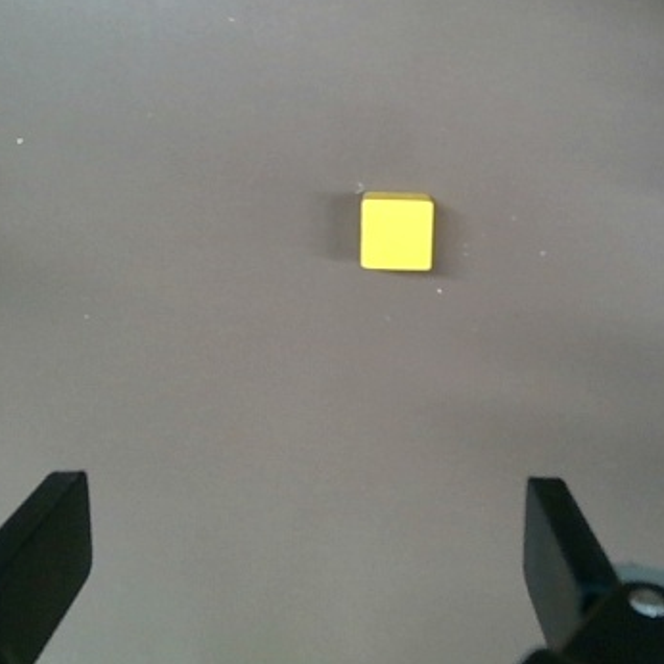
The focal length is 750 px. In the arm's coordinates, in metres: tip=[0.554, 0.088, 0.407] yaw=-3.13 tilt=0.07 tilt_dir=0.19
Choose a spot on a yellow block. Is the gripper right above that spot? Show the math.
Yellow block: pixel (394, 221)
Going straight down, the gripper lands at: (376, 245)
Offset right in the image ≈ 0.012 m
Offset up in the image ≈ 0.016 m
Image right, in the arm's axes = (cos(yaw), sin(yaw)) = (cos(-3.13), sin(-3.13)) = (-1.000, -0.012)
Image up, in the arm's axes = (-sin(yaw), cos(yaw)) = (0.012, -1.000)
Move = offset right × image right + offset up × image up = 0.012 × (-1.000, -0.012) + 0.016 × (0.012, -1.000) = (-0.012, -0.016) m
New position = tip + move = (0.554, 0.088) + (-0.012, -0.016) = (0.542, 0.072) m
Length of the move = √((-0.012)² + (-0.016)²) = 0.02000 m
Lined up (within 0.02 m)? 0.02000 ≥ 0.02, so no
